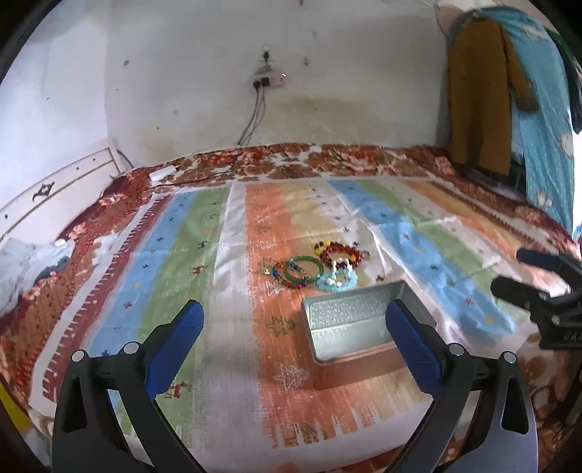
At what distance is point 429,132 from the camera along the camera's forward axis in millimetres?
1141

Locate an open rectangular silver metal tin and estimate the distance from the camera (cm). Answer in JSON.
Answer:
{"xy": [349, 327], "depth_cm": 28.5}

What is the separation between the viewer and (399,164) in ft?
3.376

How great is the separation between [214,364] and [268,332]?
86 mm

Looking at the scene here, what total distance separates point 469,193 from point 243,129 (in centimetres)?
117.2

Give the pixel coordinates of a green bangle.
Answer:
(303, 267)

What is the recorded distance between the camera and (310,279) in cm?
38.0

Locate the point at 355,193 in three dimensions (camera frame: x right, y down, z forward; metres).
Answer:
(0.208, -0.161, 0.740)

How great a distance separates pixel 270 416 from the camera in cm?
17.9

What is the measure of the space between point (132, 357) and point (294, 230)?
47.7cm

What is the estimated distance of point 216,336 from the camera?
271mm

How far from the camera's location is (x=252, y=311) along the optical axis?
0.314 metres

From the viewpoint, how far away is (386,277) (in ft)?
1.232

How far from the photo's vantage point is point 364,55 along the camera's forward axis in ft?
2.854

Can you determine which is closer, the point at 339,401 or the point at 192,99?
the point at 339,401

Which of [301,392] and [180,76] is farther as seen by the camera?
[180,76]

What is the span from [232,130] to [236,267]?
2.970ft

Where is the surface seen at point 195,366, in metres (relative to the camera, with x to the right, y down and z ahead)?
(-0.124, 0.157, 0.226)

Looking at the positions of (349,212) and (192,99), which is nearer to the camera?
(349,212)
